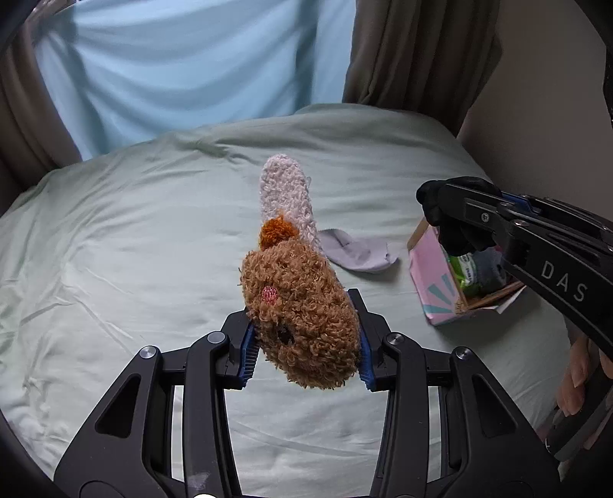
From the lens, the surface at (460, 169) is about 57.7cm away.
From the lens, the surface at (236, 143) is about 53.9cm away.
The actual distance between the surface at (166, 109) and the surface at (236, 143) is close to 48.4cm.
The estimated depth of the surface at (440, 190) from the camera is 12.6cm.
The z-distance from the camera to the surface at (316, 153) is 55.8cm.
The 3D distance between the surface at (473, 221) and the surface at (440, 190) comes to 3.0cm.
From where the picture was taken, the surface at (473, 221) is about 10.5cm away.
